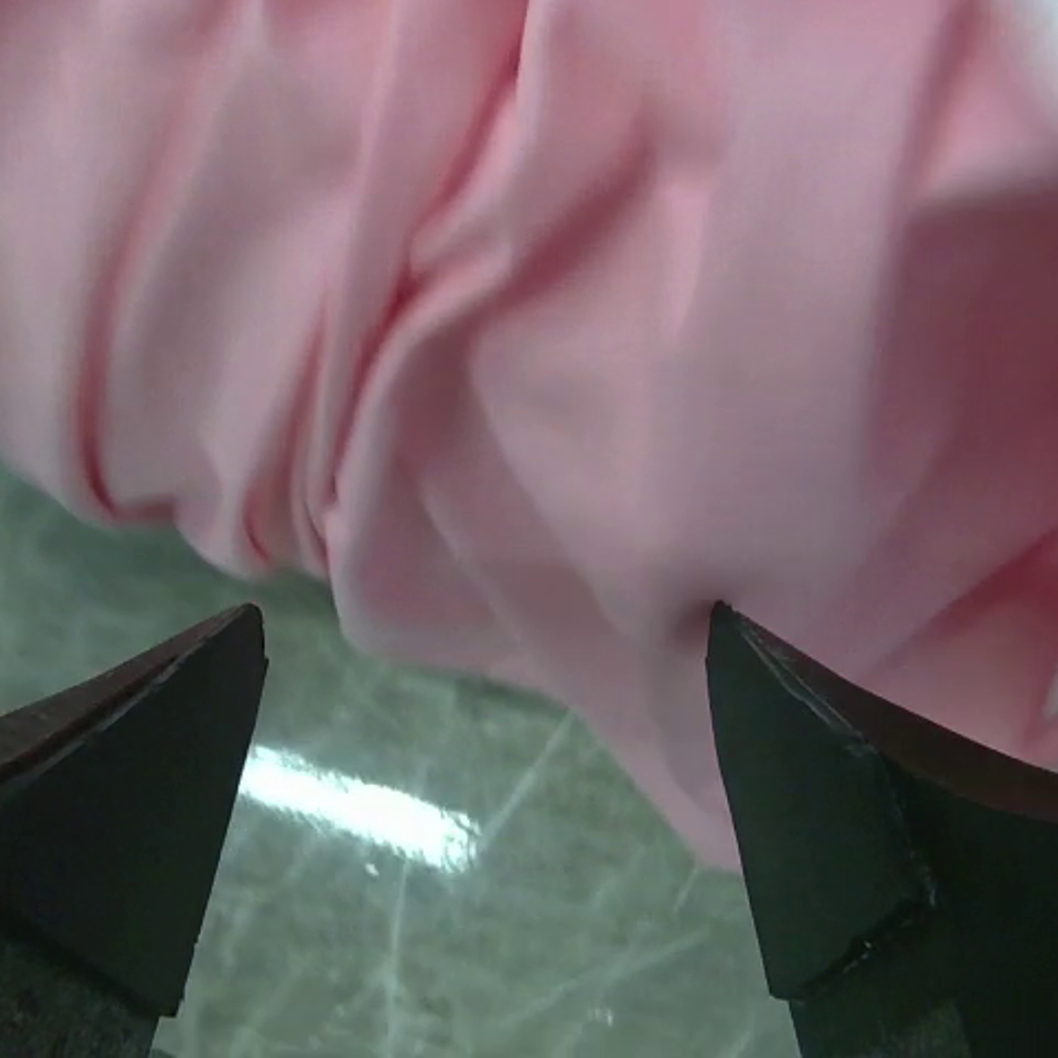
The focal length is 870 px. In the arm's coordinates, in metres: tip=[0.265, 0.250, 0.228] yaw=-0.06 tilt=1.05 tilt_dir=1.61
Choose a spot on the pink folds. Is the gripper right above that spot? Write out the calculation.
Pink folds: at (624, 333)
Going straight down, the gripper lands at: (596, 653)
Error right in the image ≈ 0.026 m
Error up in the image ≈ 0.050 m
Image right, in the arm's axes = (cos(yaw), sin(yaw)) = (cos(-0.06), sin(-0.06)) = (0.998, -0.060)
Image up, in the arm's axes = (-sin(yaw), cos(yaw)) = (0.060, 0.998)
Move = error right * image right + error up * image up = 0.026 * (0.998, -0.060) + 0.050 * (0.060, 0.998) = (0.029, 0.048) m
New position = tip + move = (0.265, 0.250) + (0.029, 0.048) = (0.294, 0.298) m
Distance to move = sqrt(0.029^2 + 0.048^2) = 0.056 m
Lined up (within 0.02 m)? 0.056 >= 0.02, so no
